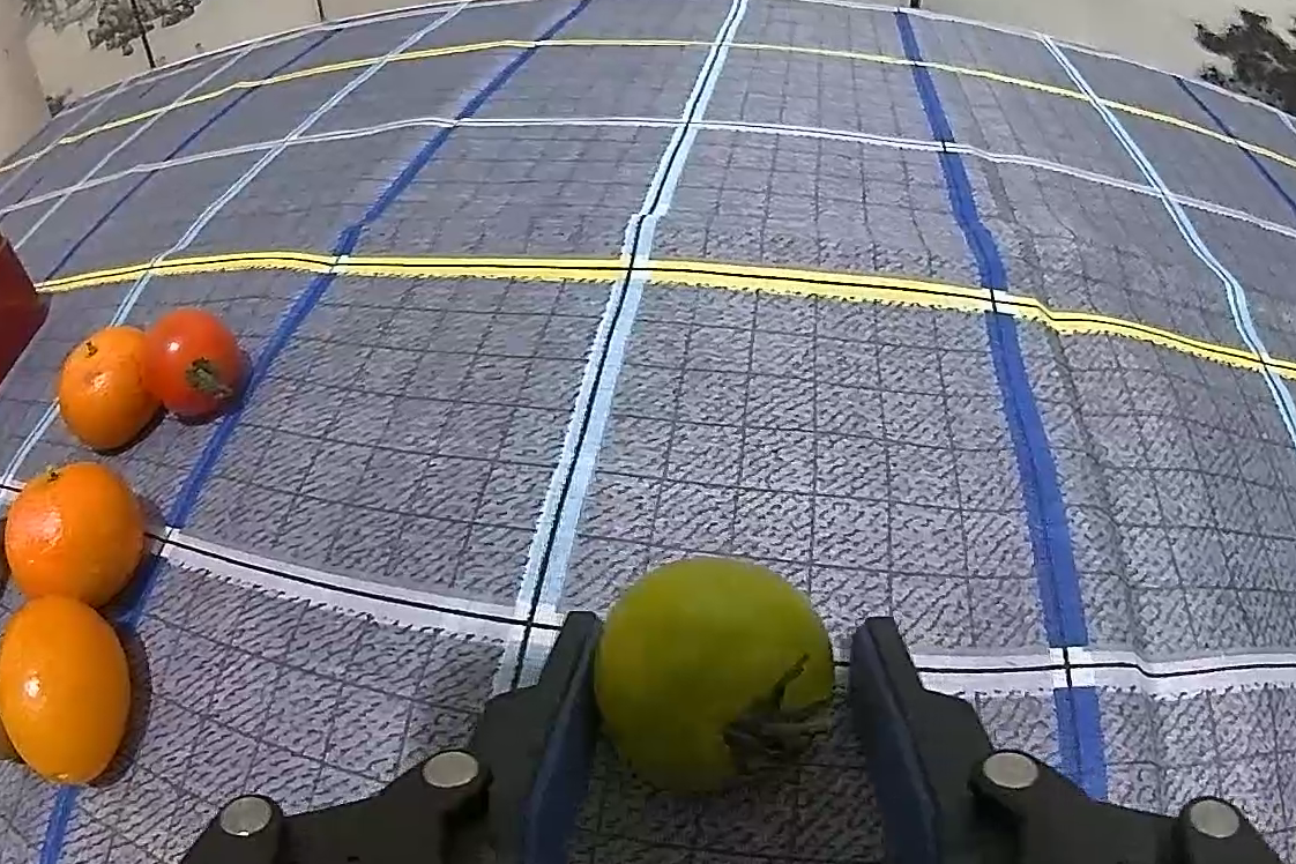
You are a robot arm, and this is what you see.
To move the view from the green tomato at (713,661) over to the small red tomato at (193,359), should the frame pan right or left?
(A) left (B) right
(A)
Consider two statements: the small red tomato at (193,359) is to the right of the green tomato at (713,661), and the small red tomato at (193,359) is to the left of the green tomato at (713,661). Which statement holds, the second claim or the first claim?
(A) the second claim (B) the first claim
(A)
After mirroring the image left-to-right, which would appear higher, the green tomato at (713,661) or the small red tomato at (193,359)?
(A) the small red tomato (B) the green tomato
(A)
